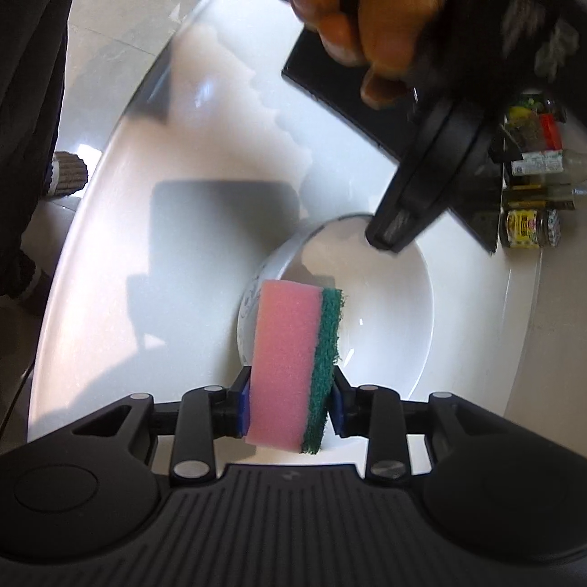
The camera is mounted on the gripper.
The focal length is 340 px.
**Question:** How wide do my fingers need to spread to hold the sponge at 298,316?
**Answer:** 29 mm

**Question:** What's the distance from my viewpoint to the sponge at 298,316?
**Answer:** 121 mm

